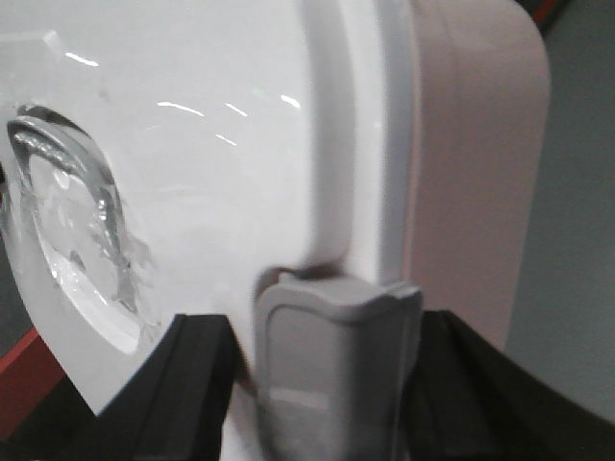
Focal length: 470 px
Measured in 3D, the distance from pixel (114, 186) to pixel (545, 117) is 123 mm.
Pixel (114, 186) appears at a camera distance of 150 mm.
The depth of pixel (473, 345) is 92 mm.
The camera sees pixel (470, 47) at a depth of 93 mm.
